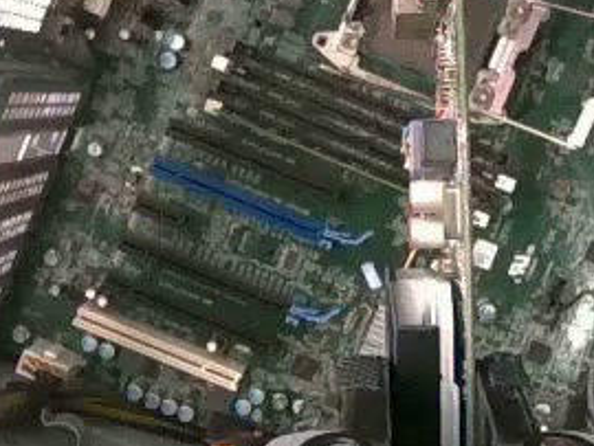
Could you estimate how far the point at (174, 343) is from the camera? In inches, please.
17.5
How far into the scene is the point at (168, 346), counting from the camera? In inches, please.
17.3
What's the distance from my viewpoint to the point at (49, 255)? In inches, please.
17.7
Judge whether the point at (520, 150) lies more than 7 inches away from the camera. Return a boolean.
true
Along the viewing direction, how far away is the point at (86, 321)? In inches, please.
17.4
Straight-line distance, the point at (346, 249) to the point at (49, 255)? In inches, please.
5.8
